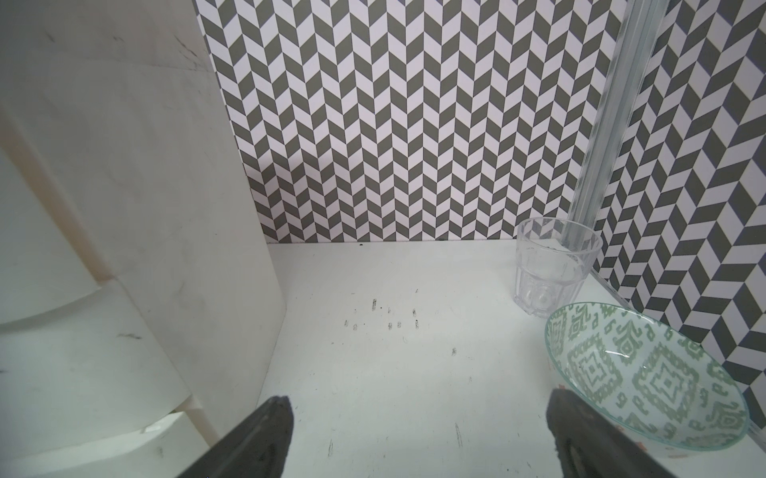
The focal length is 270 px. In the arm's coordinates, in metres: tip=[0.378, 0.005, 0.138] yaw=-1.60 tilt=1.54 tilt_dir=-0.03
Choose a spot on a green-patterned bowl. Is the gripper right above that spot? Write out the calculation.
Green-patterned bowl: at (644, 375)
Where the gripper would land: below the picture
Gap right in the picture ≈ 0.201 m
Gap up in the picture ≈ 0.090 m
Picture right, in the arm's axes = (cos(yaw), sin(yaw)) = (cos(-1.60), sin(-1.60)) = (-0.029, -1.000)
Picture up, in the arm's axes = (-sin(yaw), cos(yaw)) = (1.000, -0.029)
Move = gap right × picture right + gap up × picture up = 0.201 × (-0.029, -1.000) + 0.090 × (1.000, -0.029) = (0.084, -0.204) m
New position = tip + move = (0.378, 0.005) + (0.084, -0.204) = (0.462, -0.199) m
Distance to move = √(0.084² + (-0.204)²) = 0.221 m
Lined up (within 0.02 m)? 0.221 ≥ 0.02, so no
